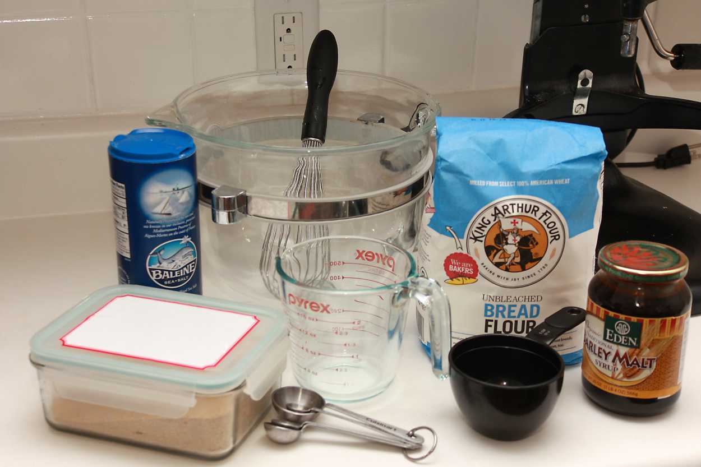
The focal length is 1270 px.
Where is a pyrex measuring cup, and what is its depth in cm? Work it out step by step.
Position in the image: (355, 313)
Edge pixels: (291, 248), (439, 377)
Apparent span = √((439 - 291)² + (377 - 248)²) = 196 px
Real span ≈ 16.1 cm
Distance = focal length × real span / apparent span = 1270 × 16.1 / 196 = 104.3 cm
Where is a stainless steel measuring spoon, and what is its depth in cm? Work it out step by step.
Position in the image: (297, 428)
Edge pixels: (265, 427), (420, 445)
Apparent span = √((420 - 265)² + (445 - 427)²) = 156 px
Real span ≈ 12.0 cm
Distance = focal length × real span / apparent span = 1270 × 12.0 / 156 = 97.7 cm
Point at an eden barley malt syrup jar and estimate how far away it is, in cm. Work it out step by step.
Position in the image: (636, 327)
Edge pixels: (628, 414), (645, 242)
Apparent span = √((645 - 628)² + (414 - 242)²) = 173 px
Real span ≈ 13.4 cm
Distance = focal length × real span / apparent span = 1270 × 13.4 / 173 = 98.4 cm
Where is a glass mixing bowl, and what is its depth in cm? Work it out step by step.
Position in the image: (274, 151)
Edge pixels: (198, 179), (428, 147)
Apparent span = √((428 - 198)² + (179 - 147)²) = 232 px
Real span ≈ 21.3 cm
Distance = focal length × real span / apparent span = 1270 × 21.3 / 232 = 116.6 cm
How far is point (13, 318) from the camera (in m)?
1.144
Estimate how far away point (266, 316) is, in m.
1.018
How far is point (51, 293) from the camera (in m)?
1.194
